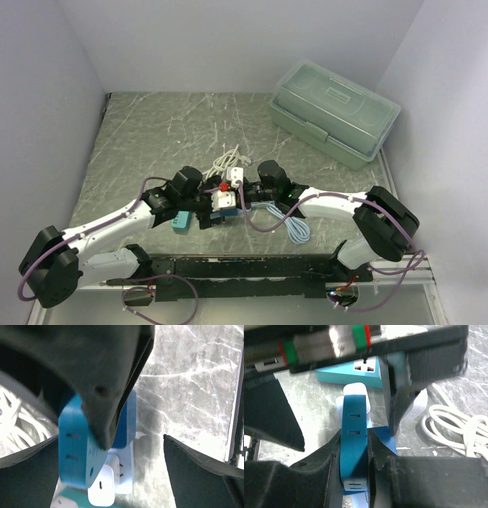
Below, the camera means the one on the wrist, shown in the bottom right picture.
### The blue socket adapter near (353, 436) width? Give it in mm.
16 millimetres.

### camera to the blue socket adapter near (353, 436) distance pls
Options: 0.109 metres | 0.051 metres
0.109 metres

